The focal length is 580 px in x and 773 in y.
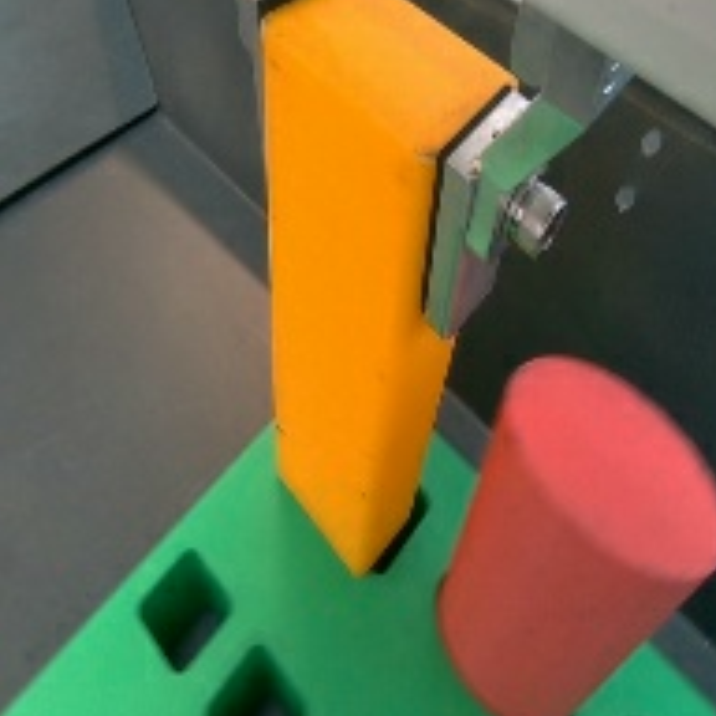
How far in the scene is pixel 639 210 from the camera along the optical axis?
0.790ft

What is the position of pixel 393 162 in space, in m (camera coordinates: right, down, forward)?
(0.007, -0.029, 0.113)

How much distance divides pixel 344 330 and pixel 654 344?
0.164m

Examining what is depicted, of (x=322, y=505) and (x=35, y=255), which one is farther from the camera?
(x=35, y=255)

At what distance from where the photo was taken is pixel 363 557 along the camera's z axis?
8.47 inches

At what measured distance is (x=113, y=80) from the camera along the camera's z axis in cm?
41.2

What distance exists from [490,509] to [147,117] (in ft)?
1.218

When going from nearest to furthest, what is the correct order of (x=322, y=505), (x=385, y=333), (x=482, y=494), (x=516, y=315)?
(x=385, y=333), (x=482, y=494), (x=322, y=505), (x=516, y=315)

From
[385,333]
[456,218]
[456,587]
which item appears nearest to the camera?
[456,218]

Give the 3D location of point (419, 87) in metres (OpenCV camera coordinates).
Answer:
(0.013, -0.042, 0.118)

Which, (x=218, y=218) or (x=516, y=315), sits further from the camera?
(x=218, y=218)

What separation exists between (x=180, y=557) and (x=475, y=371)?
16.7cm

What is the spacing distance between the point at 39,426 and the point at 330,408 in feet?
0.662

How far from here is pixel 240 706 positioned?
0.742ft

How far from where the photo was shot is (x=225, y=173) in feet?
1.317

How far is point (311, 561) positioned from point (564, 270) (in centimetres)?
15.0

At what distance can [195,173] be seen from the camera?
0.401 metres

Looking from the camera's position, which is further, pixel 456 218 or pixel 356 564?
pixel 356 564

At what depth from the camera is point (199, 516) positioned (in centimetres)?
23.1

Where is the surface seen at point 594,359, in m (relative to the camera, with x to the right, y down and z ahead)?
(0.109, 0.000, 0.271)

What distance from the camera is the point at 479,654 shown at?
0.623 ft

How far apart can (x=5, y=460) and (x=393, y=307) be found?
0.249 metres

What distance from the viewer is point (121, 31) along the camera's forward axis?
415 millimetres
